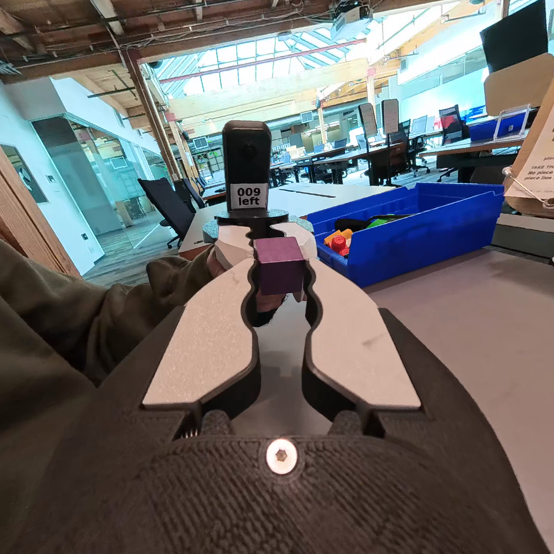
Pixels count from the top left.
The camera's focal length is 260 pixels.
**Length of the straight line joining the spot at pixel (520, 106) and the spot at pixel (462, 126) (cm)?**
271.4

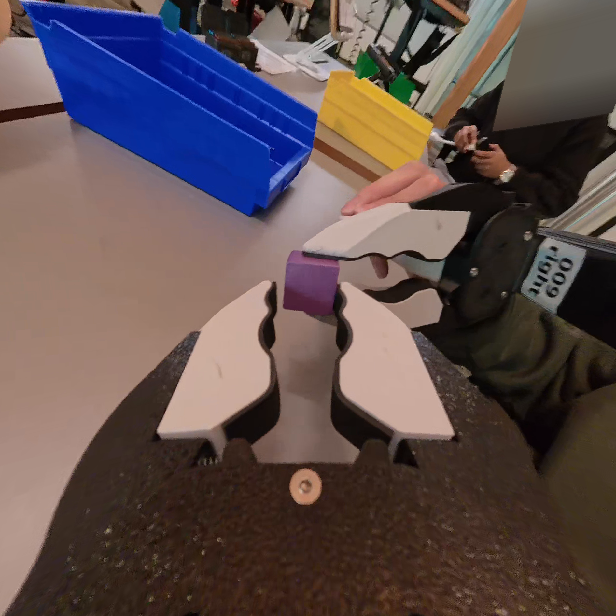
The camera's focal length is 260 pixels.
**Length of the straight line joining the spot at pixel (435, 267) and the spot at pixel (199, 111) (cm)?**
29.0

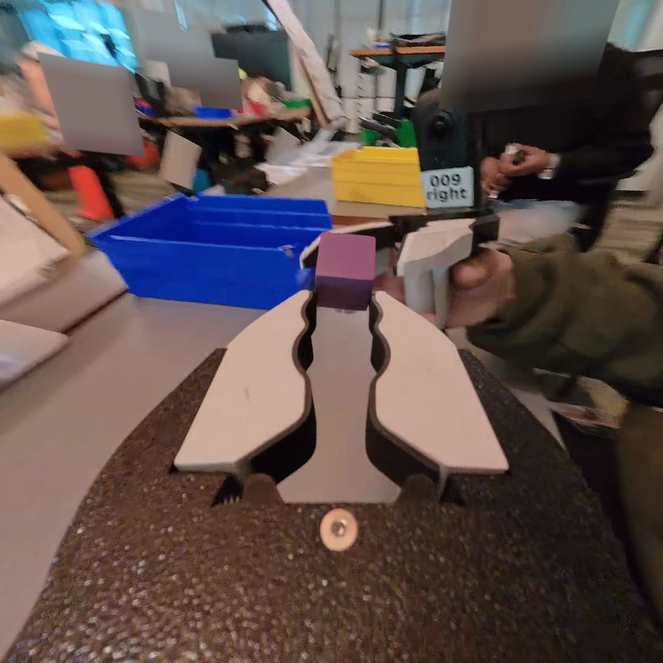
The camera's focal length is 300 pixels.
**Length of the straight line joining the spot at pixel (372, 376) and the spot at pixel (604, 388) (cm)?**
68.4

